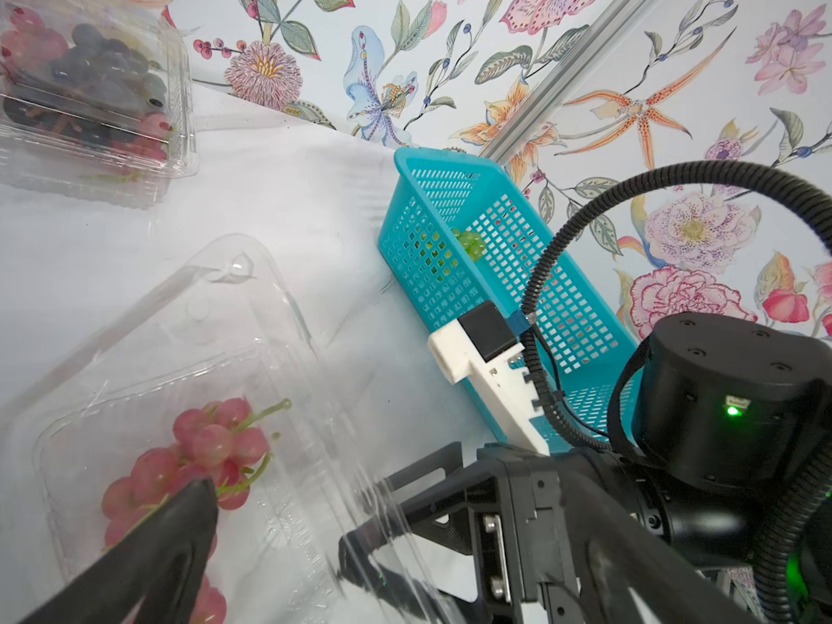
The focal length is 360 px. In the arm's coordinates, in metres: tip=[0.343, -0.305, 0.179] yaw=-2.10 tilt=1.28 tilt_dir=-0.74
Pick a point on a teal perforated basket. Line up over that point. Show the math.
Teal perforated basket: pixel (454, 189)
Where the gripper would land: (219, 574)
Offset right in the picture ≈ 0.168 m
Offset up in the picture ≈ 0.405 m
Picture right, in the arm's axes = (cos(yaw), sin(yaw)) = (cos(-2.10), sin(-2.10)) = (-0.505, -0.863)
Picture up, in the arm's axes = (-sin(yaw), cos(yaw)) = (0.863, -0.505)
Move = offset right × picture right + offset up × picture up = 0.168 × (-0.505, -0.863) + 0.405 × (0.863, -0.505) = (0.265, -0.350) m
New position = tip + move = (0.343, -0.305) + (0.265, -0.350) = (0.608, -0.655) m
Distance to move = √(0.265² + (-0.350)²) = 0.439 m
Already lined up (within 0.02 m)? 0.439 ≥ 0.02, so no
